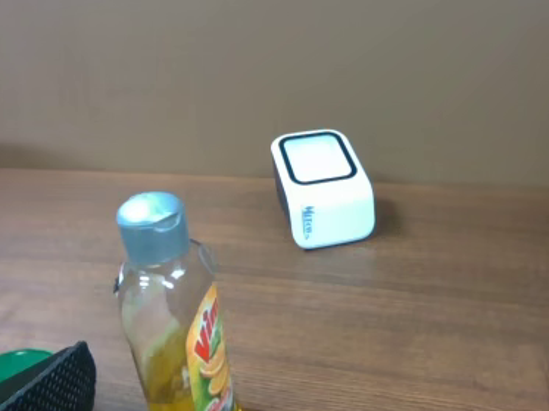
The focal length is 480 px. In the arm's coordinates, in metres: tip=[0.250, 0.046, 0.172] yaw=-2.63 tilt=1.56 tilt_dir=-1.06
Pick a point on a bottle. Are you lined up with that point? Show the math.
Bottle: at (168, 293)
Going straight down, the gripper lands: below the image
Gap right in the image ≈ -0.076 m
Gap up in the image ≈ 0.114 m
Image right, in the arm's axes = (cos(yaw), sin(yaw)) = (cos(-2.63), sin(-2.63)) = (-0.872, -0.490)
Image up, in the arm's axes = (-sin(yaw), cos(yaw)) = (0.490, -0.872)
Move = gap right × image right + gap up × image up = -0.076 × (-0.872, -0.490) + 0.114 × (0.490, -0.872) = (0.122, -0.062) m
Target = tip + move = (0.250, 0.046) + (0.122, -0.062) = (0.372, -0.016) m
Length of the move = √(0.122² + (-0.062)²) = 0.137 m
Lined up (within 0.02 m)? 0.137 ≥ 0.02, so no
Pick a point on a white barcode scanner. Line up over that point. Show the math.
White barcode scanner: at (324, 187)
Going straight down, the gripper lands: below the image
Gap right in the image ≈ -0.006 m
Gap up in the image ≈ 0.369 m
Image right, in the arm's axes = (cos(yaw), sin(yaw)) = (cos(-2.63), sin(-2.63)) = (-0.872, -0.490)
Image up, in the arm's axes = (-sin(yaw), cos(yaw)) = (0.490, -0.872)
Move = gap right × image right + gap up × image up = -0.006 × (-0.872, -0.490) + 0.369 × (0.490, -0.872) = (0.186, -0.319) m
Target = tip + move = (0.250, 0.046) + (0.186, -0.319) = (0.436, -0.273) m
Length of the move = √(0.186² + (-0.319)²) = 0.369 m
Lined up before the move (within 0.02 m)? 0.369 ≥ 0.02, so no
